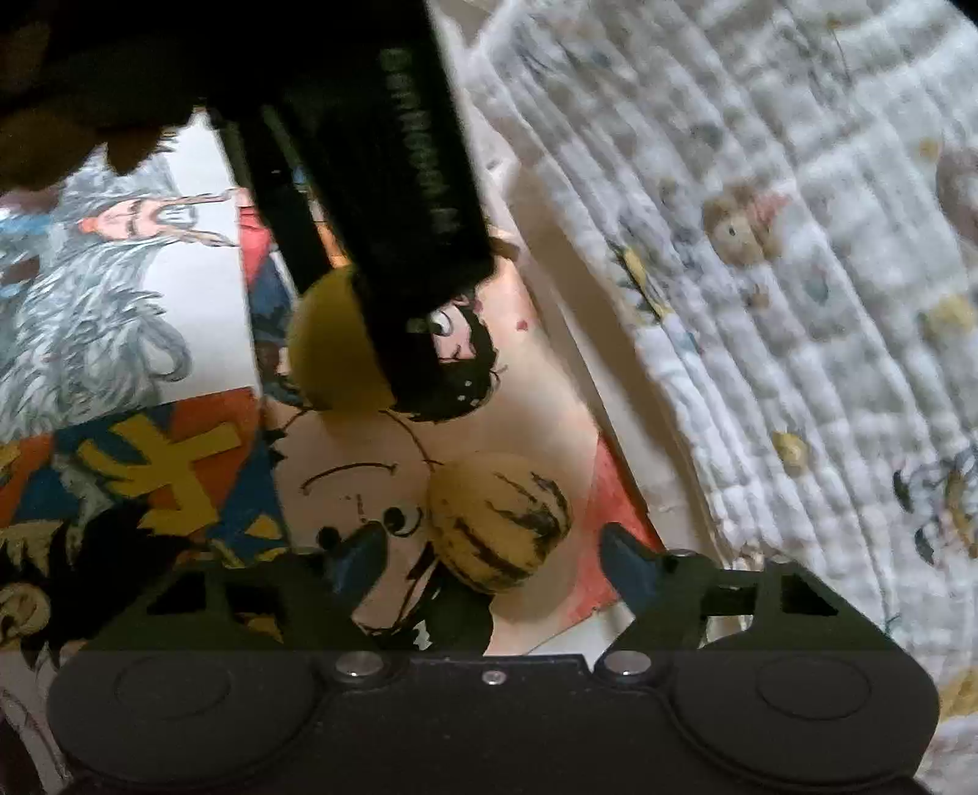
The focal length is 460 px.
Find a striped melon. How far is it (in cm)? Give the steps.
Position in the image: (500, 514)
Edge pixels: (443, 466), (541, 564)
Size in the image = sqrt((541 - 443)**2 + (564 - 466)**2) = 139 px
Real size ~ 4.8 cm
Distance = focal length * real size / size in the image = 460 * 4.8 / 139 = 15.9 cm
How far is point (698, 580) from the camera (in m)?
0.079
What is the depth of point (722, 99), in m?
0.113
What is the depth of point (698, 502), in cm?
17.5
